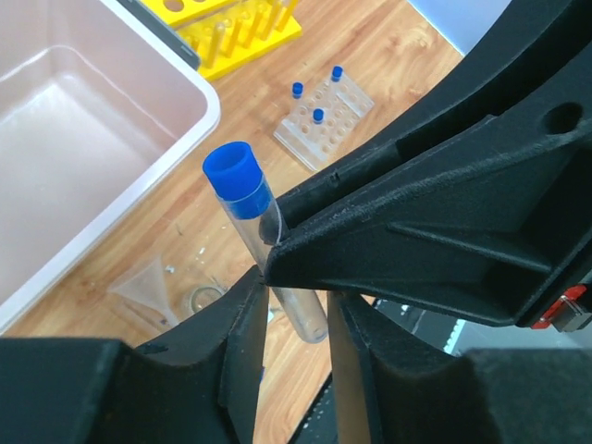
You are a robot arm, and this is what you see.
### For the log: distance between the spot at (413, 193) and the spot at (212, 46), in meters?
0.446 meters

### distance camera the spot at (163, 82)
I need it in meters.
0.379 meters

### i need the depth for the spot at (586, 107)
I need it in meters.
0.086 meters

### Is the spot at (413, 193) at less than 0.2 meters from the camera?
Yes

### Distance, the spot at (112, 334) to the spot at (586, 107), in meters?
0.433 meters

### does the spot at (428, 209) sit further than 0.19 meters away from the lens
No

